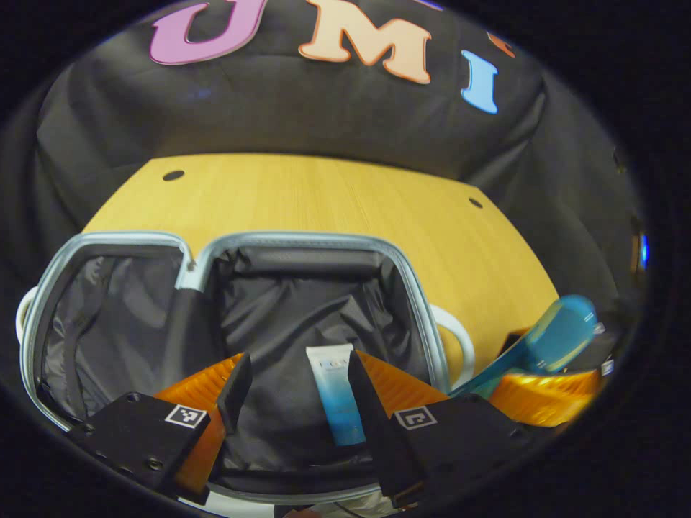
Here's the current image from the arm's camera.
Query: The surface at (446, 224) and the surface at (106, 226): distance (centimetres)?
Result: 72.9 centimeters.
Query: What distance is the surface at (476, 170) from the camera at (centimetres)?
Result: 69.0 centimeters.
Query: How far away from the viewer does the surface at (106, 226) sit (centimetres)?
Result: 24.6 centimeters.
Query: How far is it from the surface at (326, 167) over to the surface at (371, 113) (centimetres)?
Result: 21.1 centimeters.
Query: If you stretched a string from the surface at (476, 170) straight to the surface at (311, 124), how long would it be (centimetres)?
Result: 60.1 centimeters.
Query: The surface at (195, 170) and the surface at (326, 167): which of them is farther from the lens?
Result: The surface at (326, 167).
